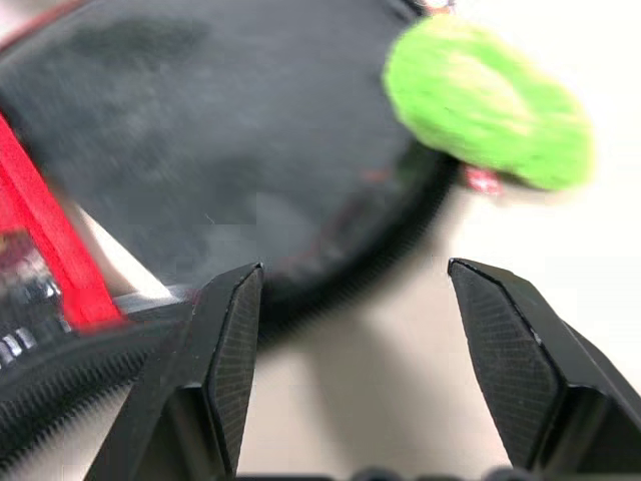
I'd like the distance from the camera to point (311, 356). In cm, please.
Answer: 12.3 centimeters
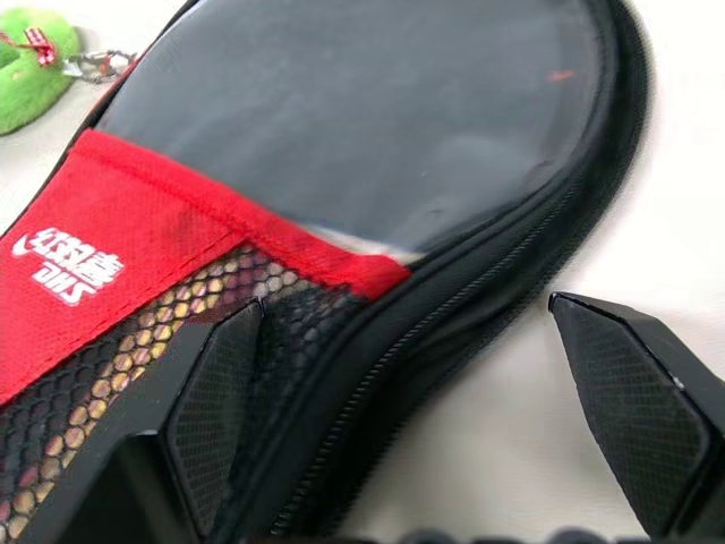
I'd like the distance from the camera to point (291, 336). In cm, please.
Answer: 9.8 centimeters
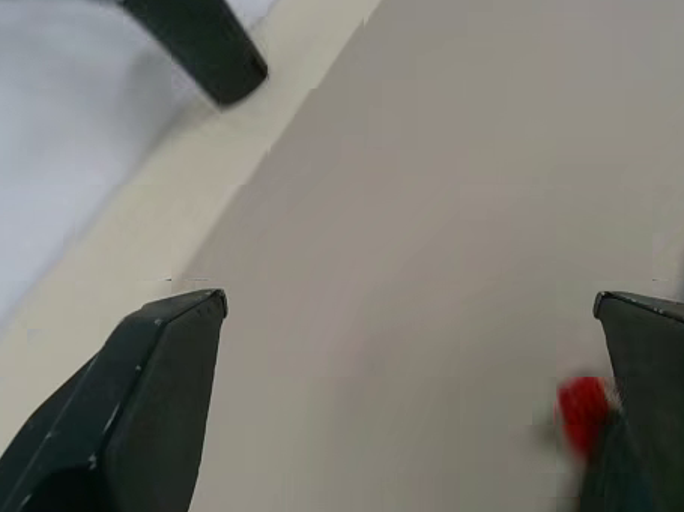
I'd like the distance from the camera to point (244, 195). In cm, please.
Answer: 42.8 centimeters
